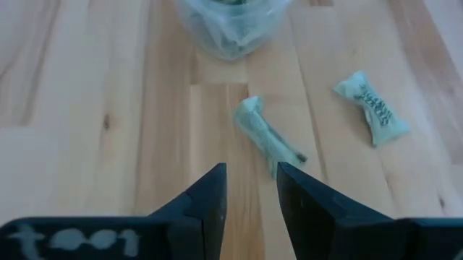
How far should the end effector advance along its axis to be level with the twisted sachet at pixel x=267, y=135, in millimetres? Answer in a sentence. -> The gripper's remaining advance to be level with the twisted sachet at pixel x=267, y=135 is 48 millimetres.
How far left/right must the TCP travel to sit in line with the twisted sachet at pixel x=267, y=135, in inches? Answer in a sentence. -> The horizontal offset in the image from the tool tip to the twisted sachet at pixel x=267, y=135 is 0.5 inches right.
